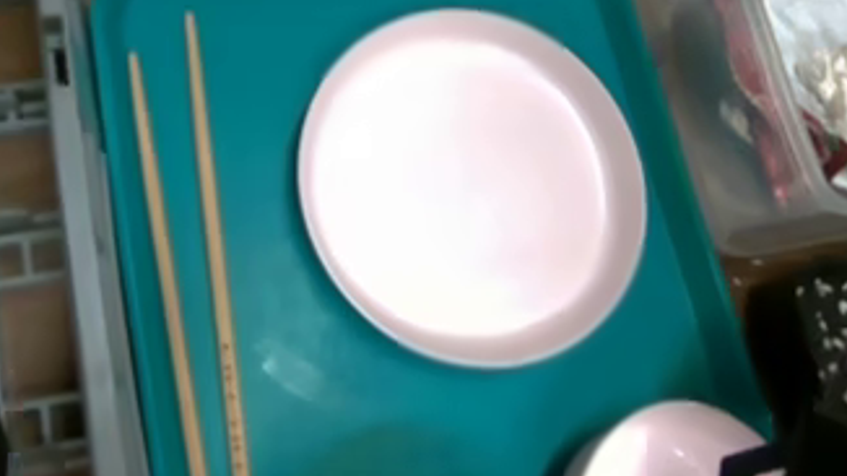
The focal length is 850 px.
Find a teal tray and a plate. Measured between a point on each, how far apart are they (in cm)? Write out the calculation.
Teal tray: pixel (388, 430), depth ≈ 39.7 cm
Plate: pixel (468, 159), depth ≈ 44.9 cm
Gap in the image plane ≈ 13.2 cm
Depth gap = 44.9 - 39.7 = 5.2 cm
Straight-line distance = √(gap in the image plane² + depth gap²) = √(13.2² + 5.2²) = 14.2 cm
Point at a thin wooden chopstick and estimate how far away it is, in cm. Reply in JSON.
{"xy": [141, 100], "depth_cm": 41.0}
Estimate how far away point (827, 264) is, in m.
0.48
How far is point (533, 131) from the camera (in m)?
0.46
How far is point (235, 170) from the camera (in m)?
0.42
